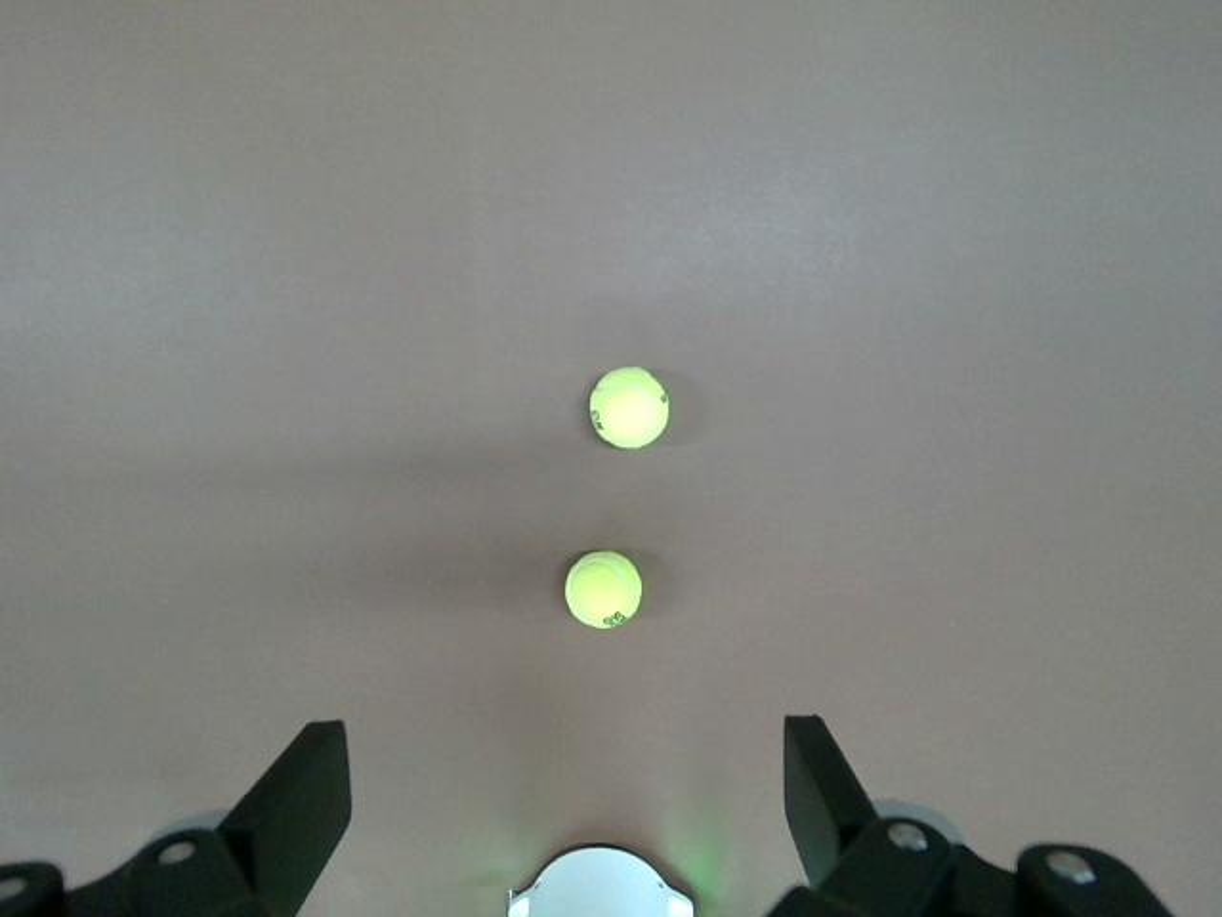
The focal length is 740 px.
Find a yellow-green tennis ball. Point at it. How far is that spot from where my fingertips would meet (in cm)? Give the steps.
Where the fingertips would meet: at (567, 730), depth ≈ 16.4 cm
Yellow-green tennis ball: at (631, 405), depth ≈ 60.2 cm
Forward = object depth − fingertip depth = 60.2 − 16.4 = 43.8 cm
Right of the fingertips ≈ 2.3 cm
Down from the fingertips ≈ -10.5 cm
Total distance = √(forward² + right² + down²) = √(43.8² + 2.3² + (-10.5)²) = 45.1 cm
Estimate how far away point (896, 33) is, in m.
0.590
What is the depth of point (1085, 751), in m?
0.706
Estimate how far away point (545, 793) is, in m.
0.742
